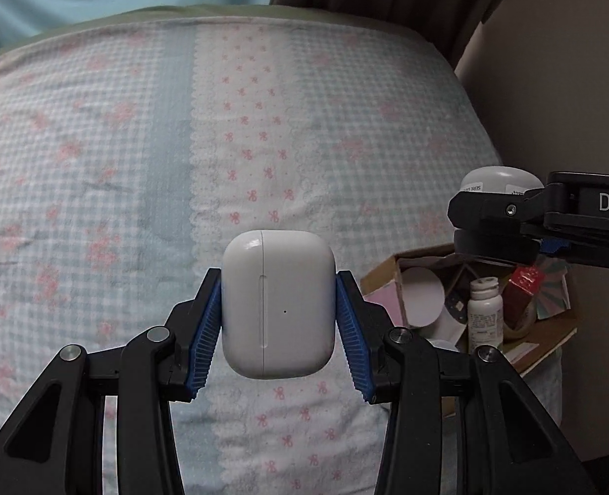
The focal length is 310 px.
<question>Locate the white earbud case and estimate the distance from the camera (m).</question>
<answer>(x=278, y=304), 0.10 m</answer>
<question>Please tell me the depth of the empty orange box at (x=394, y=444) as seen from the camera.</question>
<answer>I'd need a view that shows the empty orange box, and this one doesn't.</answer>
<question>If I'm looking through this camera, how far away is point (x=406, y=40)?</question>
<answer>0.58 m.</answer>
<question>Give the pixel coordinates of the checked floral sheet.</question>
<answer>(x=82, y=195)</answer>
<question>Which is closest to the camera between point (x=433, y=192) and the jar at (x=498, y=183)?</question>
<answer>The jar at (x=498, y=183).</answer>
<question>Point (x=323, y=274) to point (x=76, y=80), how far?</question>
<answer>0.57 m.</answer>
